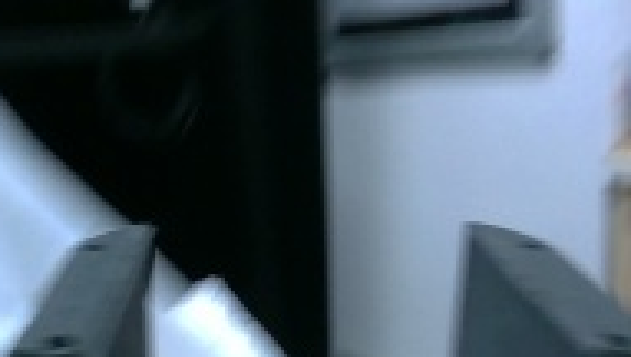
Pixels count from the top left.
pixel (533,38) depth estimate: 59.9 inches
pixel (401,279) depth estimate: 74.5 inches
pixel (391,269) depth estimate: 75.1 inches
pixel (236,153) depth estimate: 66.5 inches
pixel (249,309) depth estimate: 68.2 inches
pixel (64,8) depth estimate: 57.1 inches
